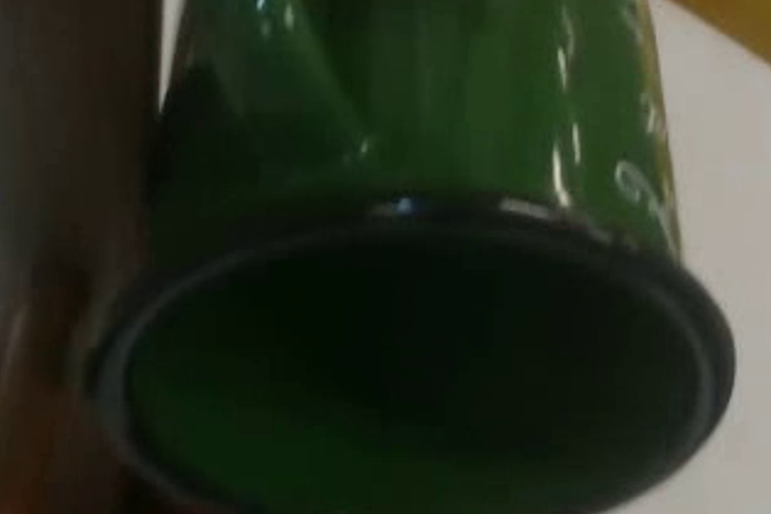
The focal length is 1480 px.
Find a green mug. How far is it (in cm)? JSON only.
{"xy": [414, 321], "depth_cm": 26.4}
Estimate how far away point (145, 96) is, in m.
0.207
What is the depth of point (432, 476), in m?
0.246
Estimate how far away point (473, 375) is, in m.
0.258
